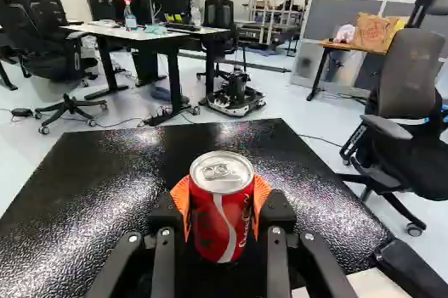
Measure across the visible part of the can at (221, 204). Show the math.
Actual size ≈ 11.0 cm
Opposite edges: (221, 150), (221, 262)
Size in the image = 262 − 150 = 112 px
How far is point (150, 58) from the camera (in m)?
2.978
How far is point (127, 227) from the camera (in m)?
0.233
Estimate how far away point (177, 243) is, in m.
0.126
